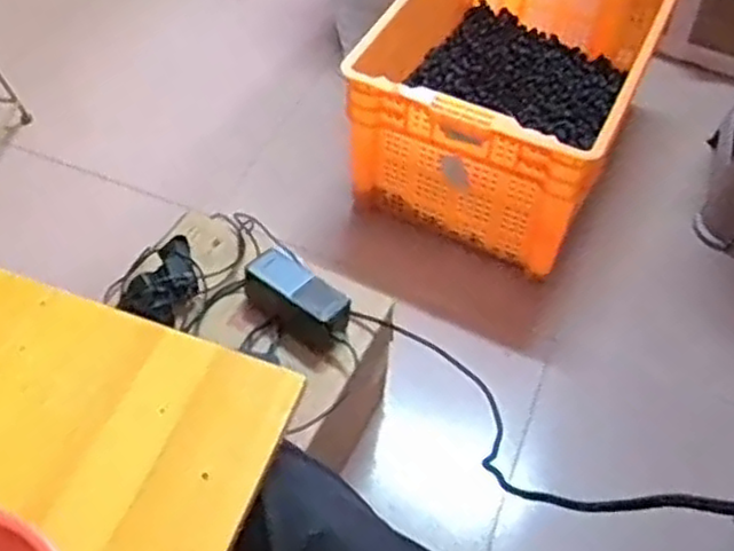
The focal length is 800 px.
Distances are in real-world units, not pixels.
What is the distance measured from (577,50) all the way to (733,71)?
1.137 feet

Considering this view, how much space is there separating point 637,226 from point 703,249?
122mm

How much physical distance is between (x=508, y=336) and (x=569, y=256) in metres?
0.18

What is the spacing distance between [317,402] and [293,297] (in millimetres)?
124

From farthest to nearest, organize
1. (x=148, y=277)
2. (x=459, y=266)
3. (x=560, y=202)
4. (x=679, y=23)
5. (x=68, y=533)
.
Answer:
(x=679, y=23)
(x=459, y=266)
(x=560, y=202)
(x=148, y=277)
(x=68, y=533)

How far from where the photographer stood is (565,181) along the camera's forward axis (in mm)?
1091

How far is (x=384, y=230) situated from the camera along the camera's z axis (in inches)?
54.56

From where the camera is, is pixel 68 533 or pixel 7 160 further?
pixel 7 160

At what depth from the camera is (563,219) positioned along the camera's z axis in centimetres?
115.1

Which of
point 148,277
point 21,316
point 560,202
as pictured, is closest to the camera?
point 21,316

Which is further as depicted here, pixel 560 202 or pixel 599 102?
pixel 599 102

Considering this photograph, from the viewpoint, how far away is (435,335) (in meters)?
1.21

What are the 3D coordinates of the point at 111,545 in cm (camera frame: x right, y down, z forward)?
(-16.9, 17.8, 53.9)

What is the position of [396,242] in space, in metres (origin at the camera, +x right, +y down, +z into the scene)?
(0.052, -0.059, 1.396)

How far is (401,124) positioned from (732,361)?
2.351ft

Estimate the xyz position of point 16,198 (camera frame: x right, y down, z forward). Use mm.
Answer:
(-615, -135, 1373)

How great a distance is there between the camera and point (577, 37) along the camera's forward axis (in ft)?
4.94

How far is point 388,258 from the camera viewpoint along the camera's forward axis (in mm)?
1434

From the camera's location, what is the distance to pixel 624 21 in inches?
56.76

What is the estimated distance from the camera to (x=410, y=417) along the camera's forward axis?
1147 mm

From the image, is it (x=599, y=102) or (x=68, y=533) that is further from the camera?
(x=599, y=102)

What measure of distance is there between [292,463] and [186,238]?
17.72 inches

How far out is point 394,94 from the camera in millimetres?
1098
